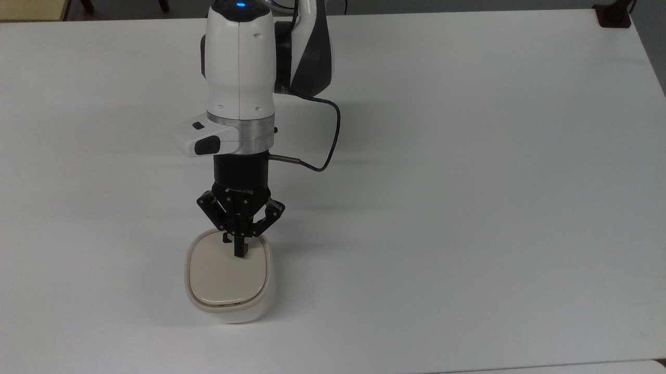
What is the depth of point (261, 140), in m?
0.598
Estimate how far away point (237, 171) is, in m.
0.610
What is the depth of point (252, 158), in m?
0.613
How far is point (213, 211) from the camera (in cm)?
67.4
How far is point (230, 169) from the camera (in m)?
0.610
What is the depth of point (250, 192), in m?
0.649
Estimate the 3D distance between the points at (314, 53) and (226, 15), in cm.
14.2
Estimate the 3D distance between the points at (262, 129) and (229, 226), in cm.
16.9
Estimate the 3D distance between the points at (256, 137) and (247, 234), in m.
0.163
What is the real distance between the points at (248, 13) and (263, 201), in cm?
25.0
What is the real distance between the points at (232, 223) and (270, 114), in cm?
17.9
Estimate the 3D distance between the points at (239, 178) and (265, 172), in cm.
4.0
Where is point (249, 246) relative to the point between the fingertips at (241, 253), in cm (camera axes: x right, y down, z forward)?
1.5, -1.1, -1.1
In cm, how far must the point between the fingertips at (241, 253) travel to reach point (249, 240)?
3.1
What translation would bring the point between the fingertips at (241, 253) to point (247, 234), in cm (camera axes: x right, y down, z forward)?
1.6, -3.2, -3.1
